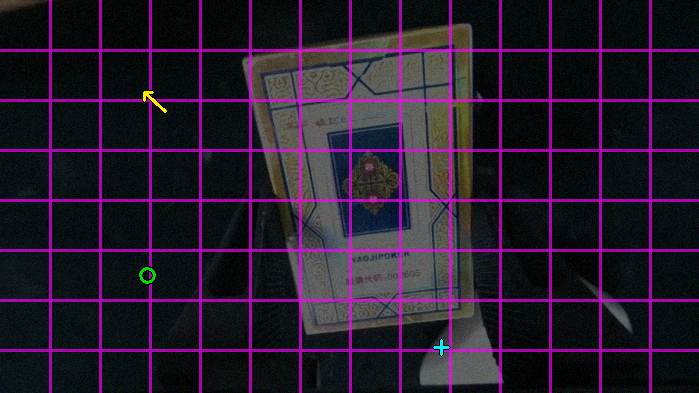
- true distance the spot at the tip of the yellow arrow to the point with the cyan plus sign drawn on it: 0.166m.
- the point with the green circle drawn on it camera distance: 0.163m.
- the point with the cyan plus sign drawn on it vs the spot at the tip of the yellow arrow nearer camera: The spot at the tip of the yellow arrow.
